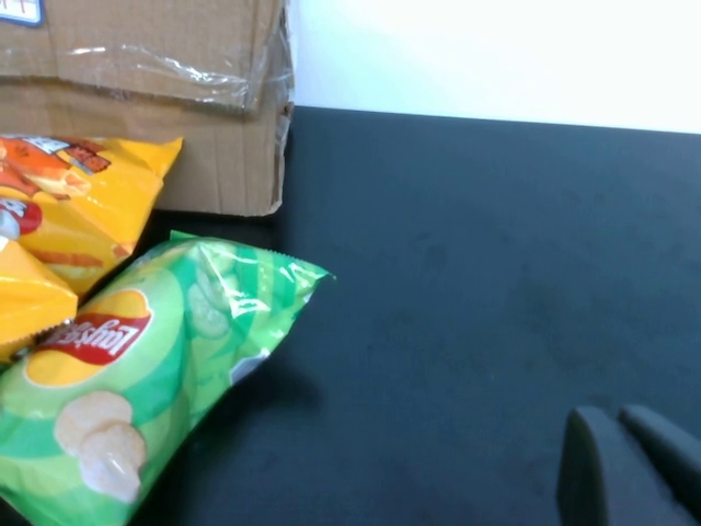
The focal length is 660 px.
### Of the surface at (283, 492) and the surface at (496, 385), which has the smaller depth?
the surface at (283, 492)

### does the surface at (27, 190) exceed 0.2 metres in distance from the camera
yes

### What depth would a depth sensor at the camera report for the surface at (240, 457)?
~0.332 metres

### Is the gap between the camera and the surface at (280, 18) smaller than 0.7 metres?
yes

### Now determine: the surface at (112, 54) or the surface at (286, 160), which is farther from the camera?
the surface at (286, 160)

### I want to know how far the surface at (112, 54) is from the surface at (240, 457).
~0.243 metres

